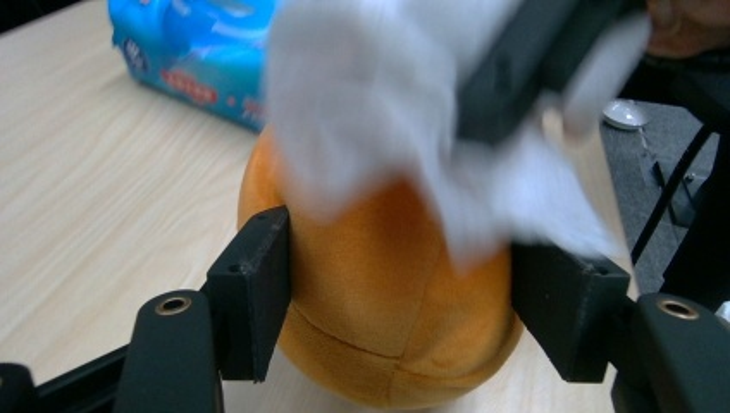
distance from camera to the ball seen at column 379, row 284: 8 cm
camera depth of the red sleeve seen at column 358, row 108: not in this picture
distance from camera to the spot at pixel column 729, row 271: 37 cm
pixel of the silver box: no silver box in view
